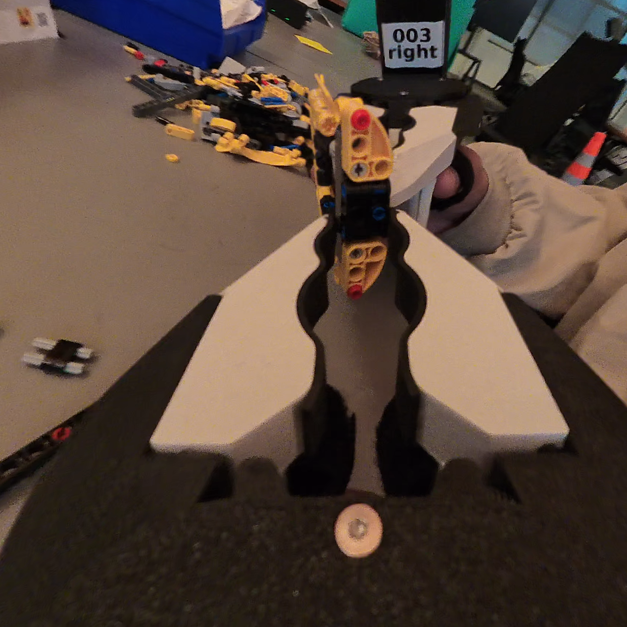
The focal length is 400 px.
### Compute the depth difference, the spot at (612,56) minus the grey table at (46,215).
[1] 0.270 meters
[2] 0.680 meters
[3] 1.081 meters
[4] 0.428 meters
2

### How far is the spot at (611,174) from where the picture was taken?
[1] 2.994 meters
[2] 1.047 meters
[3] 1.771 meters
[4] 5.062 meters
1

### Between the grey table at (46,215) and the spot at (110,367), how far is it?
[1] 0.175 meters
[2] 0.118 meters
2

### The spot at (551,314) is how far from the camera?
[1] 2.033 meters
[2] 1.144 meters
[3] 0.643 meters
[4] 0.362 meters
4

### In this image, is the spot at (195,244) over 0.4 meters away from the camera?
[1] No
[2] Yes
1

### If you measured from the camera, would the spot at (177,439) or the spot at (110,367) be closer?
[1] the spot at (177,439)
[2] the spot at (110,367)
1

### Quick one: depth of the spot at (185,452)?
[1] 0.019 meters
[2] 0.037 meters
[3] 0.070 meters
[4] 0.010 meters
3

